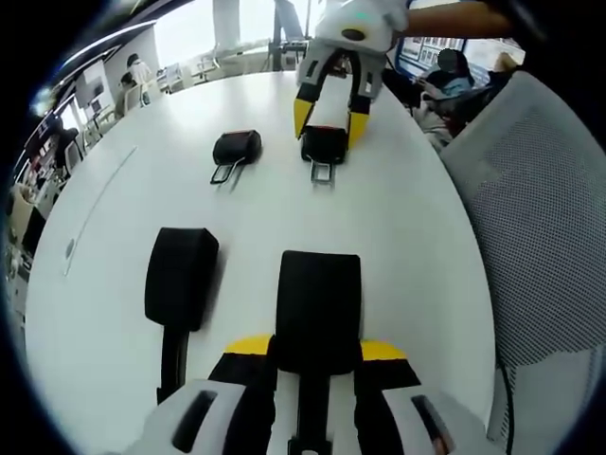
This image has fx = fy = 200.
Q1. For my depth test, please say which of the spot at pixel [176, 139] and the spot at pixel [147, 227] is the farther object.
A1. The spot at pixel [176, 139]

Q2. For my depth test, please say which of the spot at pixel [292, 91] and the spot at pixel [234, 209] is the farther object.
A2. The spot at pixel [292, 91]

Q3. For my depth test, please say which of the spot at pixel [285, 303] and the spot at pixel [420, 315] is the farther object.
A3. The spot at pixel [420, 315]

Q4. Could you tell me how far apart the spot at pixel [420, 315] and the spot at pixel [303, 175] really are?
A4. Approx. 6.7in

